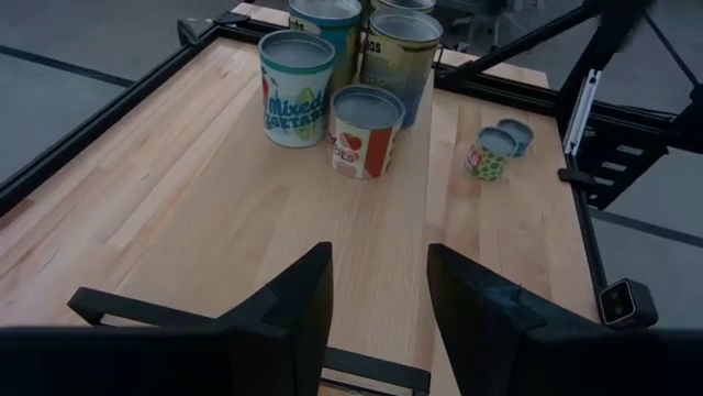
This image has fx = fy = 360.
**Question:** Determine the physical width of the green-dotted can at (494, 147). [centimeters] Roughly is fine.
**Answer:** roughly 6cm

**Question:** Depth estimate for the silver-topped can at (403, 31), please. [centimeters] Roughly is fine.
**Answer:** roughly 32cm

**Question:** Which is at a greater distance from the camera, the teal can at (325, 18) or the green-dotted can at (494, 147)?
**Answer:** the green-dotted can

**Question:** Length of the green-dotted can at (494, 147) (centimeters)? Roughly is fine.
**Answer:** roughly 8cm

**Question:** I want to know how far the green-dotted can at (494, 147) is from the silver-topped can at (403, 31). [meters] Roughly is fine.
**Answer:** roughly 0.28m

